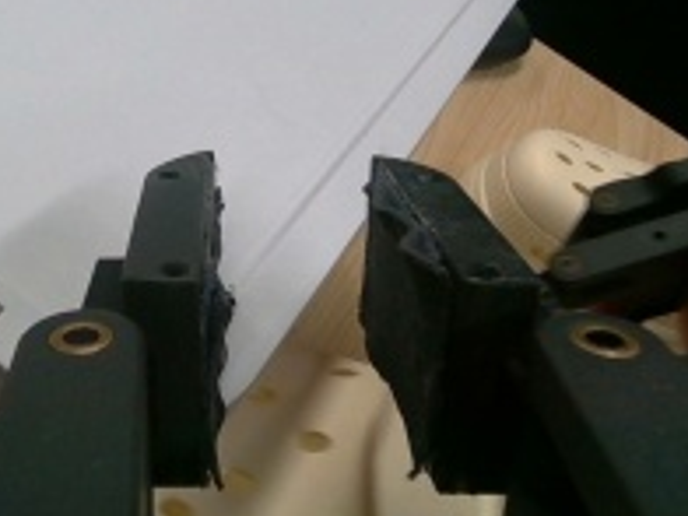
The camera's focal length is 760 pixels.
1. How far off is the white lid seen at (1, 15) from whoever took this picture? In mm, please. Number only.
124
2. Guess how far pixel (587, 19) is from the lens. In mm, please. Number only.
863
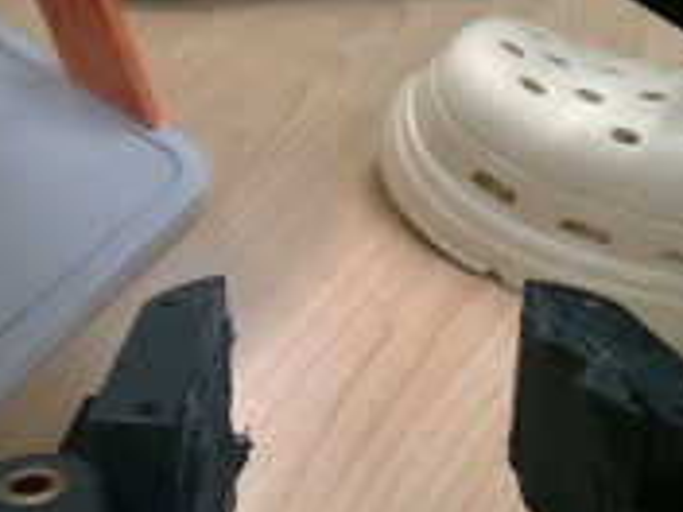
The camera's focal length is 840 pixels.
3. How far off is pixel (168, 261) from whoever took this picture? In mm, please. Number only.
280
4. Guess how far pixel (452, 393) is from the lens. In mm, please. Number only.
282
